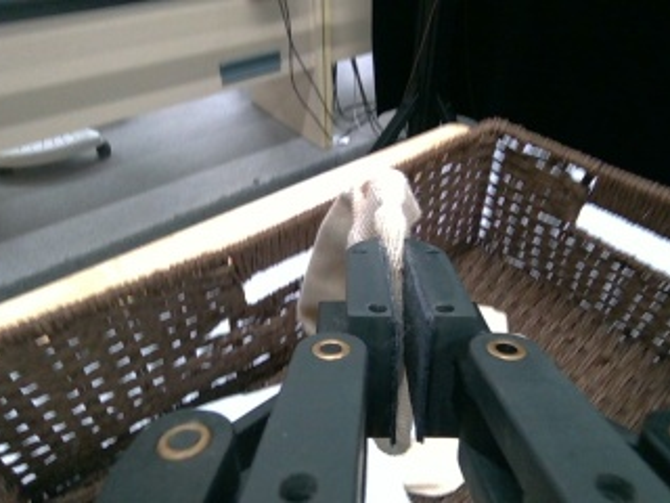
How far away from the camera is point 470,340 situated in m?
0.08

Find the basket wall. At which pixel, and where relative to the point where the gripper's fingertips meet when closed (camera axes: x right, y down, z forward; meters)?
[572,210], offset (0.157, -0.037, 0.206)

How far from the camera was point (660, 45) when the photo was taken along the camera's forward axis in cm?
103.7

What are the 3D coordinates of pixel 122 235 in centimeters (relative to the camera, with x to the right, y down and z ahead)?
(-65.7, -4.9, 142.0)

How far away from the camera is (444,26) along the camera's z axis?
1370 millimetres

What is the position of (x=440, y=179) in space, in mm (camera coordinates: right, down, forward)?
(79, -54, 337)

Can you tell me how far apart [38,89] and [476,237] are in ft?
4.03

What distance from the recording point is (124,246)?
4.530 feet

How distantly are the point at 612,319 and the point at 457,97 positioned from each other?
4.529ft

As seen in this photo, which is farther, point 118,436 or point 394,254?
point 118,436

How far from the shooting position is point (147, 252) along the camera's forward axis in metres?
0.43

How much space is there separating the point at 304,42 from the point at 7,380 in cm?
151.0

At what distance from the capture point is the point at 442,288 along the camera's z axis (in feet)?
0.29

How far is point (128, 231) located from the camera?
143.7cm

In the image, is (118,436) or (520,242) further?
(520,242)

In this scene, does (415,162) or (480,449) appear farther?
(415,162)

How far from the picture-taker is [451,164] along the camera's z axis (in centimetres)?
33.7

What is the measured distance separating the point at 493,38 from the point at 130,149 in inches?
55.13
